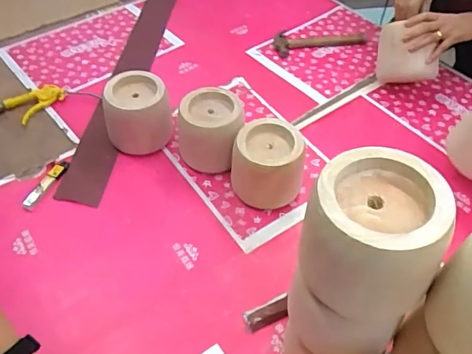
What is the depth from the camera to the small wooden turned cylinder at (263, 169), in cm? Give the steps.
Opposite edges: (268, 118), (268, 210)
Real size across the line of sight ≈ 17.8 cm
Size in pixels = 210 − 118 = 92 px
Focal length ≈ 440 px
Depth = focal length × real size / size in pixels = 440 × 17.8 / 92 = 85.1 cm
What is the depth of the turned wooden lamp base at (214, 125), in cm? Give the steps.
Opposite edges: (212, 87), (212, 173)
Real size across the line of sight ≈ 17.8 cm
Size in pixels = 173 − 87 = 86 px
Depth = focal length × real size / size in pixels = 440 × 17.8 / 86 = 91.1 cm
